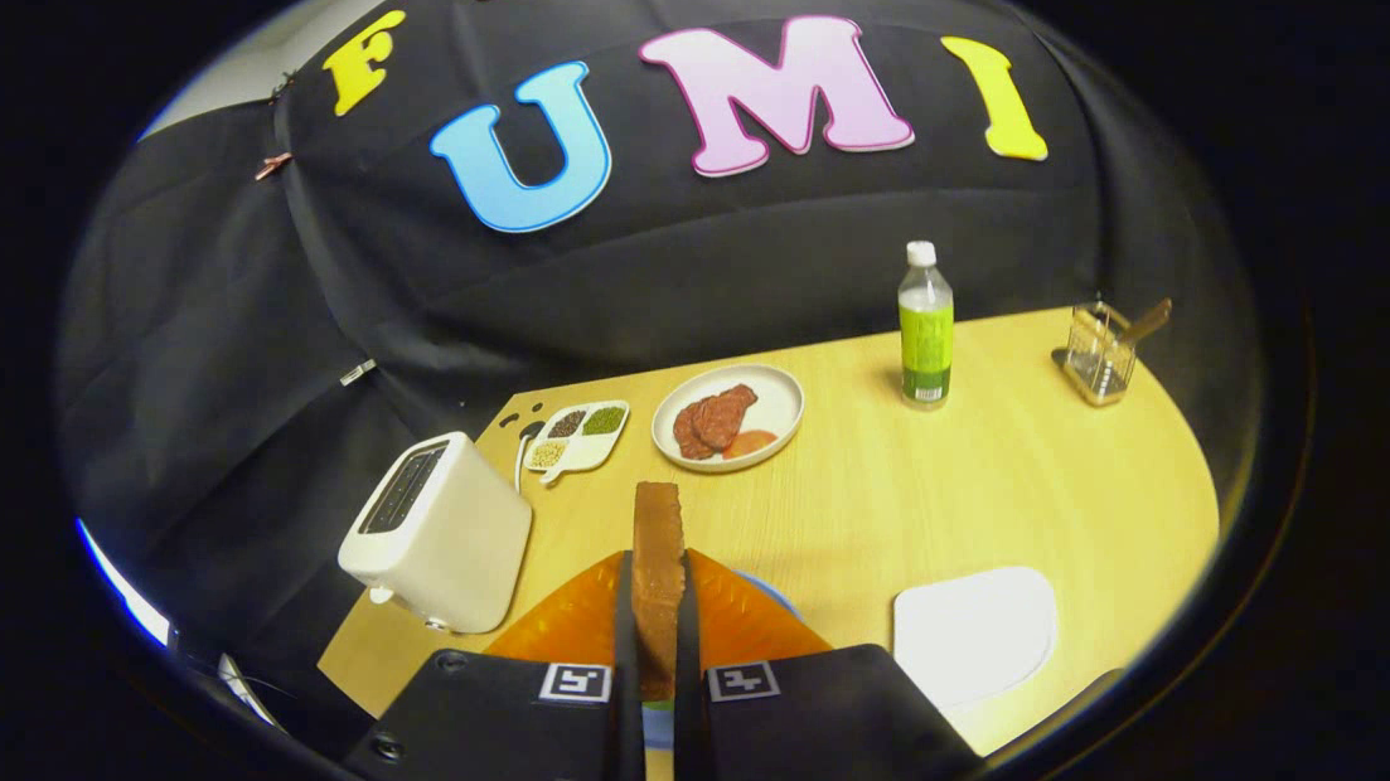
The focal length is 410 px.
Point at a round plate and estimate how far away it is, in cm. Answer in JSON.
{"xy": [776, 411], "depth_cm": 51.8}
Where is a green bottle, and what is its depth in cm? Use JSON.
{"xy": [921, 294], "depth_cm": 34.0}
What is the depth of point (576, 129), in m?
0.50
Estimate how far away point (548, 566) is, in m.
0.42
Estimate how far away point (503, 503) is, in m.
0.44
